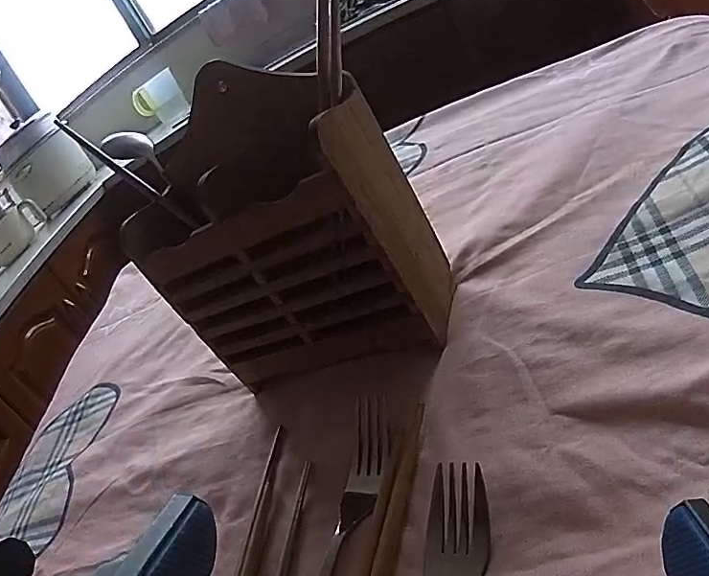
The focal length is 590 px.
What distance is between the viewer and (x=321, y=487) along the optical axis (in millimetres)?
276

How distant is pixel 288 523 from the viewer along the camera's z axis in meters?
0.266

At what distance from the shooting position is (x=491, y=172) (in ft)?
1.449

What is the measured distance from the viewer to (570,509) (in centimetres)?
19.4

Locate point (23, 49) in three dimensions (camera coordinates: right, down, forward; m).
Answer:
(-1.462, -1.045, 2.122)

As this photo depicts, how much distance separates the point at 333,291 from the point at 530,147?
22.7 cm

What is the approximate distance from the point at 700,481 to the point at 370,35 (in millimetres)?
1296

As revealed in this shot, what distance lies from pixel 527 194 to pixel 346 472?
0.221 meters

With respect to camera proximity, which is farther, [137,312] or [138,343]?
[137,312]

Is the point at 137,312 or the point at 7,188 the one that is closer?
the point at 137,312

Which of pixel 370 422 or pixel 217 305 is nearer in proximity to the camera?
pixel 370 422

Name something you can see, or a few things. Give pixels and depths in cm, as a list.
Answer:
- wooden slatted utensil holder (308,264): 29.9 cm

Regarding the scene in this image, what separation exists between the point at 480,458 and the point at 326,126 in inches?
6.37

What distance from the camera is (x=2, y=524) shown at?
0.430 meters

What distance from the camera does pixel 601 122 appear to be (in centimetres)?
41.0

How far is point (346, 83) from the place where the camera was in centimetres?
29.9

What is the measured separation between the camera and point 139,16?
2.019m

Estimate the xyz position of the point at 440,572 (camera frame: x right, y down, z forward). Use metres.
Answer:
(0.030, 0.108, 0.204)
